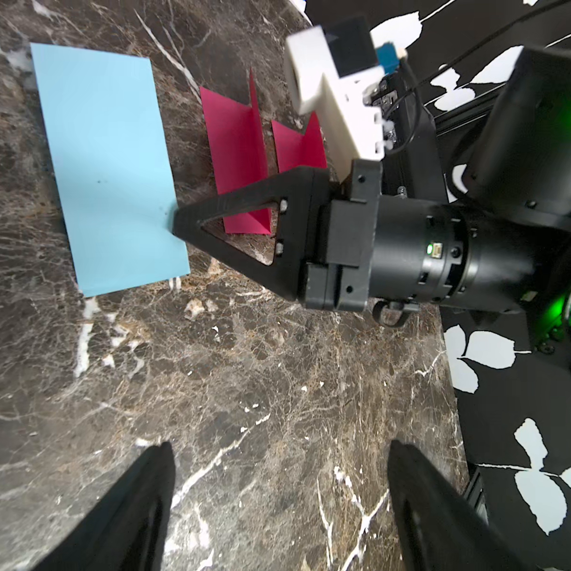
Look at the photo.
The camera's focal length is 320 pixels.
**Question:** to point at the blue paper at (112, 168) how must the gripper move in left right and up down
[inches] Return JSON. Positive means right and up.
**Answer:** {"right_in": -3.7, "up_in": 2.3}

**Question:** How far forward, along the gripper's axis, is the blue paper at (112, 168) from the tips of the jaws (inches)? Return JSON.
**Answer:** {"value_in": 4.8}

